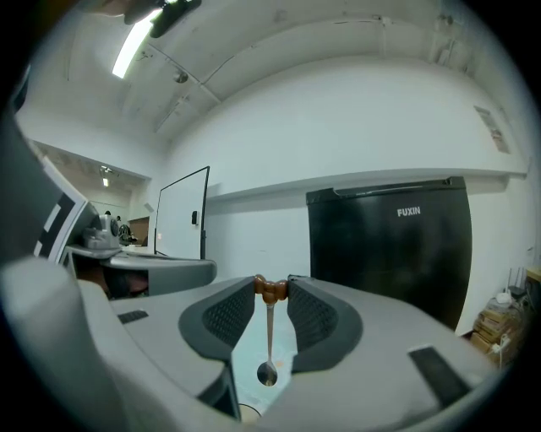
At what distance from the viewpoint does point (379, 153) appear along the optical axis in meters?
0.585

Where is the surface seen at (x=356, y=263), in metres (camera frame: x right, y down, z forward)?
(0.160, 0.093, 0.207)

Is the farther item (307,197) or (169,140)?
(169,140)

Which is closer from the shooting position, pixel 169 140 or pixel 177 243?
pixel 177 243

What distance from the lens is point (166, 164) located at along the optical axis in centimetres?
203.9

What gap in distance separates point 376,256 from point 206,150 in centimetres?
172.6

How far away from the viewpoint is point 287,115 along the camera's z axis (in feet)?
2.965

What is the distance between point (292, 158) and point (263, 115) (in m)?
0.624

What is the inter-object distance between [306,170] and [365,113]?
24.80 inches

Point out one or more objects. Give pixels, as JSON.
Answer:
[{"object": "metal spoon", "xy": [269, 337]}]

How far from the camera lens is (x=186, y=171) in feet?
4.940

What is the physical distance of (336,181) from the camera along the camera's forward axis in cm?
77.9

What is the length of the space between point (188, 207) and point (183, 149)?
4.396ft

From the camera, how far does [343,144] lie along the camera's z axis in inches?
27.06

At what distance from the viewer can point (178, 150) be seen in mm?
1817

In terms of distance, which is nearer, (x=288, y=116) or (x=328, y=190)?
(x=328, y=190)

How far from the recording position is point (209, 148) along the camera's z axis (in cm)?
132.8

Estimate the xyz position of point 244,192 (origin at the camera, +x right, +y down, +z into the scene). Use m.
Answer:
(-0.220, -0.181, 1.035)
